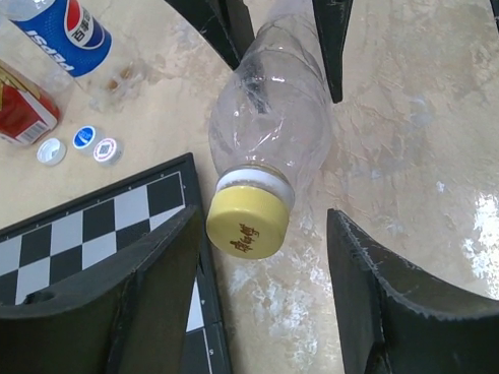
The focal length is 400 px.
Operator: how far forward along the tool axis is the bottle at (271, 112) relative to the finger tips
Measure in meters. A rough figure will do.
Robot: 0.04 meters.
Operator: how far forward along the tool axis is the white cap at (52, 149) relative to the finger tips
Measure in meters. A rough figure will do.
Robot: 0.23 meters.
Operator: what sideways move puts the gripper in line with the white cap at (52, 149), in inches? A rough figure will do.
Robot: 10 inches left.
